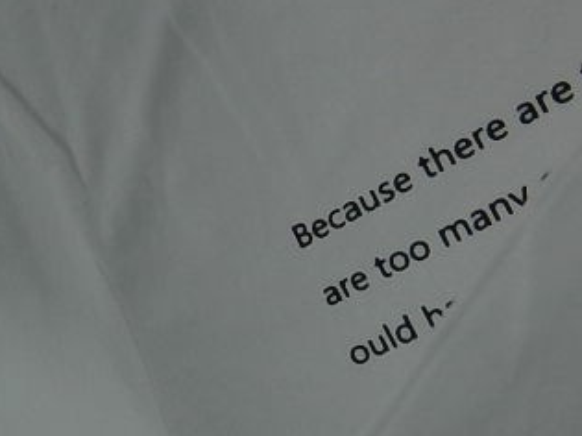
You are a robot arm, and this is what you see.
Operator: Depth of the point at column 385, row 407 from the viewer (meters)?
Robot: Close to 0.269 m.
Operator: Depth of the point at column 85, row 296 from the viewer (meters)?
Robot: Close to 0.337 m.
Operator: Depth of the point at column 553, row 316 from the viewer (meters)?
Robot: Close to 0.265 m.
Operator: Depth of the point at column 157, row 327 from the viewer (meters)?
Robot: Close to 0.326 m.
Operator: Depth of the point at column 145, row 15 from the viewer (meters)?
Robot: Close to 0.324 m.
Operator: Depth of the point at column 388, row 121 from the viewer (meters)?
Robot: Close to 0.295 m.
